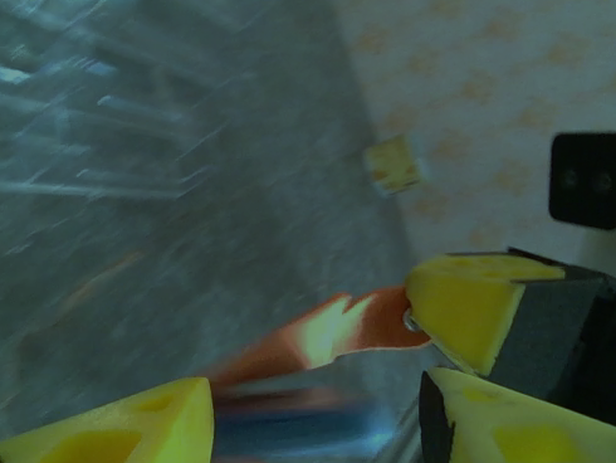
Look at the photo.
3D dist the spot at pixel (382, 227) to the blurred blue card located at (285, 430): 20.7in
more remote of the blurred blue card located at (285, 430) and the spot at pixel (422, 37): The spot at pixel (422, 37)
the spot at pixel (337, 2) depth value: 31.9in
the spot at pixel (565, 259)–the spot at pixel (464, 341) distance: 23.0in
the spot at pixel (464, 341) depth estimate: 6.8in
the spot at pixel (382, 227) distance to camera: 24.5in
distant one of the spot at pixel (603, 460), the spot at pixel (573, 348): The spot at pixel (573, 348)
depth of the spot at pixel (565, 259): 26.6in
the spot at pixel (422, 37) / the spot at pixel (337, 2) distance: 6.4in
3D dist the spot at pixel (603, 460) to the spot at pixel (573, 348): 5.3in
